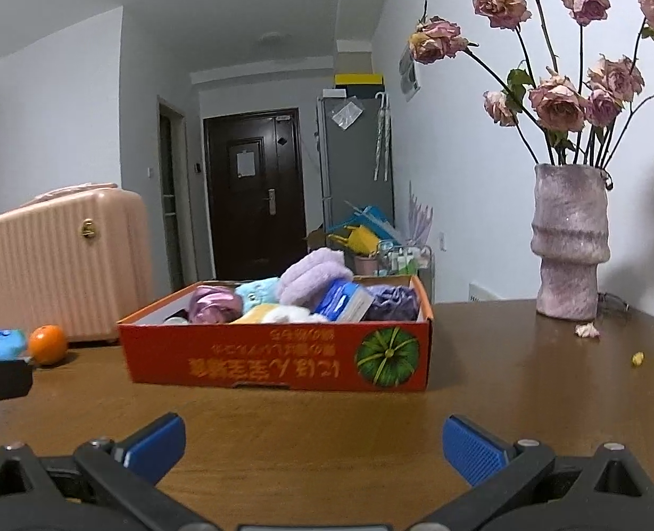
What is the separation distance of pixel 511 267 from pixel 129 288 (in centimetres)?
110.9

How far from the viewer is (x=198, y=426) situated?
30.5cm

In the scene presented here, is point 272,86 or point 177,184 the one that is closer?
point 177,184

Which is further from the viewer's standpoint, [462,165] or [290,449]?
[462,165]

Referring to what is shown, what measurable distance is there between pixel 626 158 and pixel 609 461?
2.567 feet

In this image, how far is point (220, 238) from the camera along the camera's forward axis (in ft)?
15.916

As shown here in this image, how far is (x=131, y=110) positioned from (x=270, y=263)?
2.700m

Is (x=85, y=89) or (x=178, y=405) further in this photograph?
(x=85, y=89)

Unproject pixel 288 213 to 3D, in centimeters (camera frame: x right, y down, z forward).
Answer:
(-46.6, -64.9, 484.5)

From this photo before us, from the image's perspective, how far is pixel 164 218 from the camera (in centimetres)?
345.8

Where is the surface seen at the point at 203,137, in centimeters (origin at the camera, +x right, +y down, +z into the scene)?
(-151.6, -164.4, 463.7)

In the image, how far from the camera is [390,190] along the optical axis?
3.092 meters

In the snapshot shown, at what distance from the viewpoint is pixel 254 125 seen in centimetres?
465.1

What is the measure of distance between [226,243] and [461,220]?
3709mm

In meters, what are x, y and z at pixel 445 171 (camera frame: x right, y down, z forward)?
(0.562, -0.460, 1.805)

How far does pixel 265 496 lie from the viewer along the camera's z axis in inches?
8.57

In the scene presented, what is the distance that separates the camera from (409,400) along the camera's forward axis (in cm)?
33.5

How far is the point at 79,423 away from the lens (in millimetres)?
303

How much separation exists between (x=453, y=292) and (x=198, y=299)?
1.518 metres

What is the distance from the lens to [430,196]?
2.092m

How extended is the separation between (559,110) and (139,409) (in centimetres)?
55.7

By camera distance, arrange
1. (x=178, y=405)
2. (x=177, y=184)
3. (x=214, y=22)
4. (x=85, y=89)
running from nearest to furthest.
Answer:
(x=178, y=405), (x=85, y=89), (x=214, y=22), (x=177, y=184)

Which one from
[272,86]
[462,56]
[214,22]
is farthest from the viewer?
[272,86]
